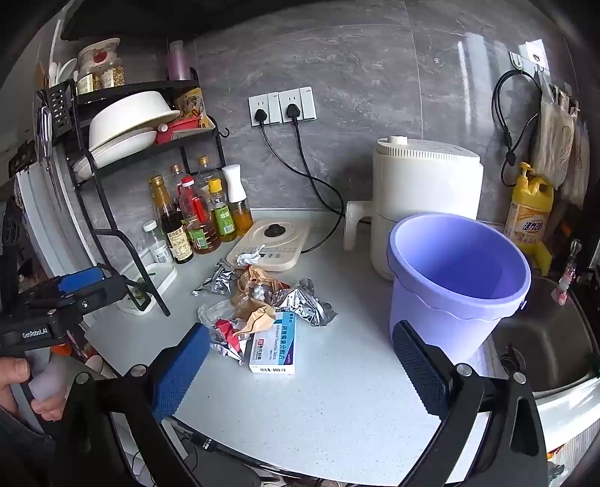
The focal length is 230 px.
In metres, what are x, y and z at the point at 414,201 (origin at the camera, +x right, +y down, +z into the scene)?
(0.173, -0.084, 0.310)

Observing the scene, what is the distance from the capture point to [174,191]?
585mm

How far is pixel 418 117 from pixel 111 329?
2.824 ft

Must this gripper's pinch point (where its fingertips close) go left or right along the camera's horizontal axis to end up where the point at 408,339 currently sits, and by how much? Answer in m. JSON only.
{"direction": "right", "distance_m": 0.047}

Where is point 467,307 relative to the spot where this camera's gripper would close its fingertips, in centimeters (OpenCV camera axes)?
(14.3, 0.7, 2.8)

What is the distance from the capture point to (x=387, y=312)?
36.4 centimetres

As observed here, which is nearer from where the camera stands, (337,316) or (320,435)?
(320,435)

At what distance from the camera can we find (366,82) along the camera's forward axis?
39.8 centimetres

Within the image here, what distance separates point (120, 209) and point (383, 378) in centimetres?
67.6

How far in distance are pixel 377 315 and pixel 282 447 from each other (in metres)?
0.25

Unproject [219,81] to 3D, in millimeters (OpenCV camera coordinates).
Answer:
(-224, -489, 474)

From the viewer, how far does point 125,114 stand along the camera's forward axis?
9.86 inches

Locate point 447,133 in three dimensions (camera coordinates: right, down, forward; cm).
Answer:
(34.7, -29.0, 40.0)

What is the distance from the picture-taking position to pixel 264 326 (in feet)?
1.07

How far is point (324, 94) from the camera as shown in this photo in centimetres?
44.4

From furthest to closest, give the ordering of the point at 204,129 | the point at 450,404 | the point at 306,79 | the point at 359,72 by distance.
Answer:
the point at 204,129 > the point at 306,79 > the point at 359,72 > the point at 450,404

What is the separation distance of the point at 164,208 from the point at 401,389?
61.3 centimetres

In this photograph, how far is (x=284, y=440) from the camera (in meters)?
0.21

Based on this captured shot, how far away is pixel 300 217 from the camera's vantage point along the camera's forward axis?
640mm

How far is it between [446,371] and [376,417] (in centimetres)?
22.9

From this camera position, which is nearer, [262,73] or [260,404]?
[260,404]

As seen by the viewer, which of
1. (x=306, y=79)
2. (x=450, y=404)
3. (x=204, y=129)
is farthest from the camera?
(x=204, y=129)

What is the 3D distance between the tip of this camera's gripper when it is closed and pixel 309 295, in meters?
0.23

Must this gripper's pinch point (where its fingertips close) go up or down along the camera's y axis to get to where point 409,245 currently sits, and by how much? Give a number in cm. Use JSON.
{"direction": "up", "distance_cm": 5.3}

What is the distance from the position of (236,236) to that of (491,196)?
0.73m

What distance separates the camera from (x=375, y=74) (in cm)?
37.8
